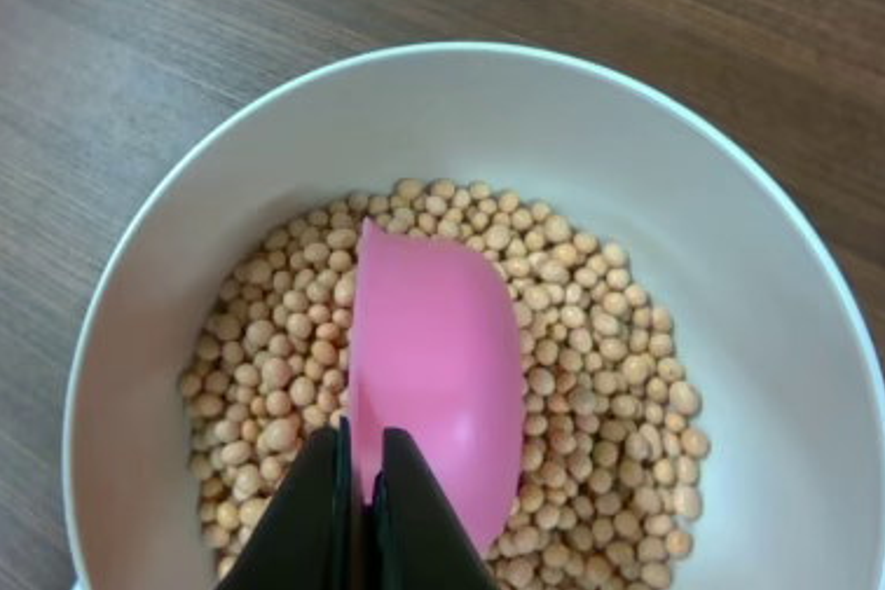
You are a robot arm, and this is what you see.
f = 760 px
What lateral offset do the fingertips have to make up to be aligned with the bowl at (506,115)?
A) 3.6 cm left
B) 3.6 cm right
B) 3.6 cm right
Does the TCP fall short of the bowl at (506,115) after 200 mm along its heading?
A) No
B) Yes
A) No
